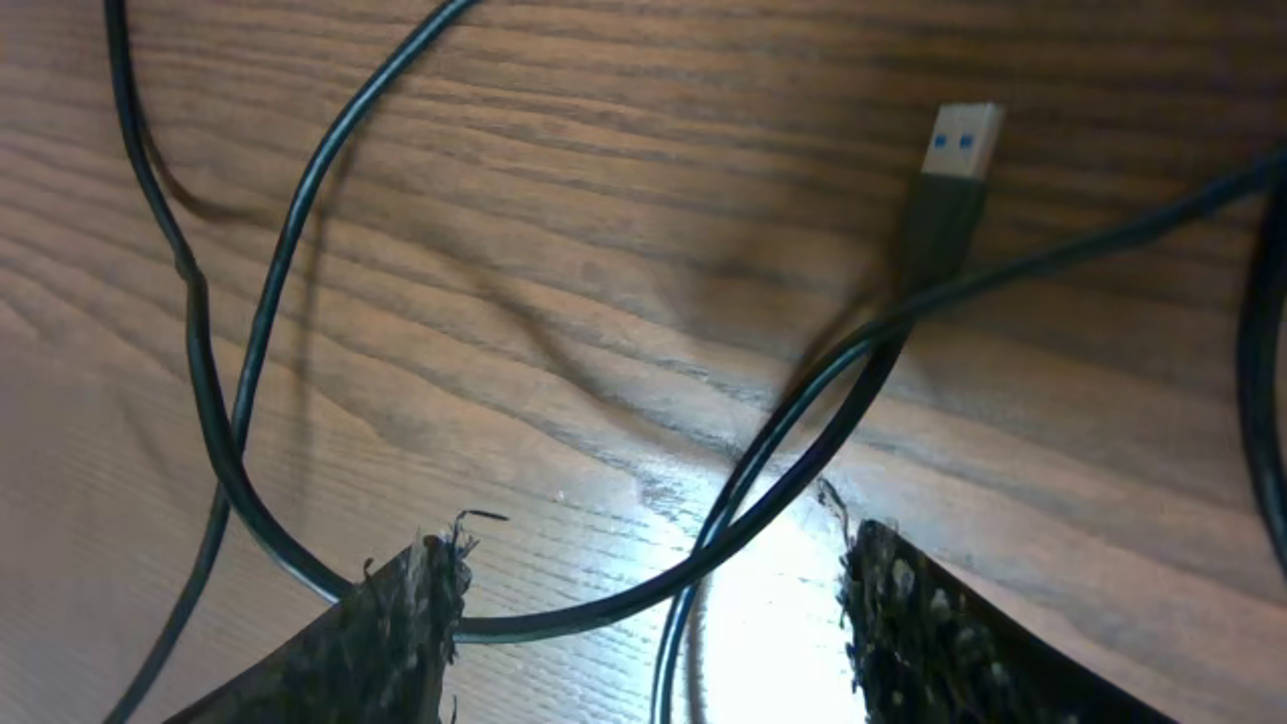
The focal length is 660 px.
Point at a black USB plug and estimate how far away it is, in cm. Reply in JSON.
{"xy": [956, 169], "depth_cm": 12.2}
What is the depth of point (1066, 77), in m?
0.12
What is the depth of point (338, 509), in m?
0.20
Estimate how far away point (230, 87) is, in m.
0.19
